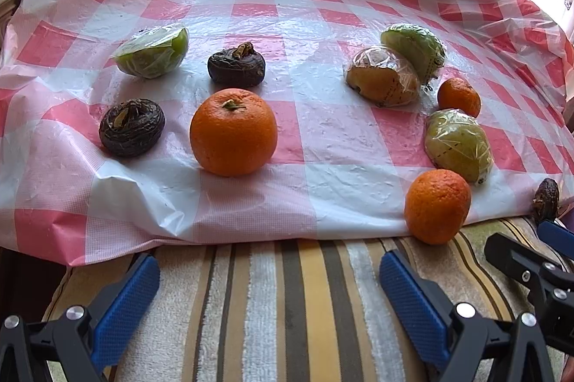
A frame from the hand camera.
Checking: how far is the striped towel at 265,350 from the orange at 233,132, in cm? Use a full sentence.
The estimated distance from the orange at 233,132 to the striped towel at 265,350 is 9.0 cm.

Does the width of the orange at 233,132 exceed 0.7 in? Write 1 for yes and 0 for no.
1

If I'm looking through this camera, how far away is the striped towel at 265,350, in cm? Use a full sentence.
The striped towel at 265,350 is at a depth of 8.5 cm.

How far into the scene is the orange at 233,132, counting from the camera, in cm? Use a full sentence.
The orange at 233,132 is at a depth of 11.4 cm.

